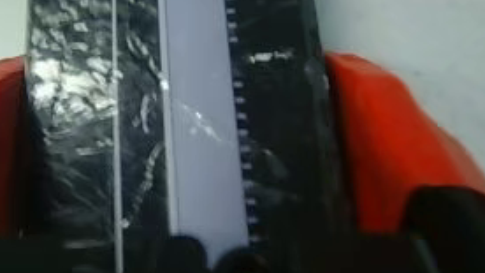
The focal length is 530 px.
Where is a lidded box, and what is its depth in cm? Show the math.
Position in the image: (173, 101)
Endpoints: (29, 66), (322, 53)
Apparent size = √((322 − 29)² + (66 − 53)²) = 293 px
Actual size ≈ 5.9 cm
Distance from the camera = focal length × actual size ÷ apparent size = 530 × 5.9 ÷ 293 = 10.7 cm
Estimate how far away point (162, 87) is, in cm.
10.3
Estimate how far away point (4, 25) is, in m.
0.140
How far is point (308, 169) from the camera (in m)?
0.097
